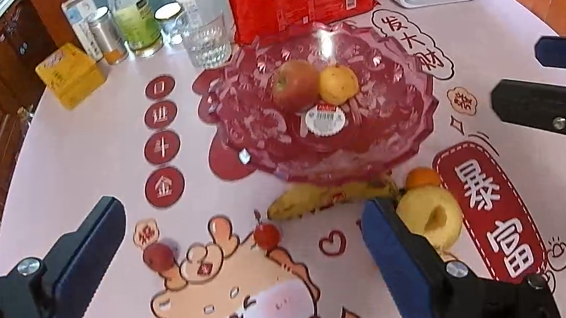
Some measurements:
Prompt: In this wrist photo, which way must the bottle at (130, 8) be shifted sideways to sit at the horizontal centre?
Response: right

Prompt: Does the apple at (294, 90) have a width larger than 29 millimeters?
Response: Yep

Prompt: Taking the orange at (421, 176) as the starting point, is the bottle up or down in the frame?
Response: up

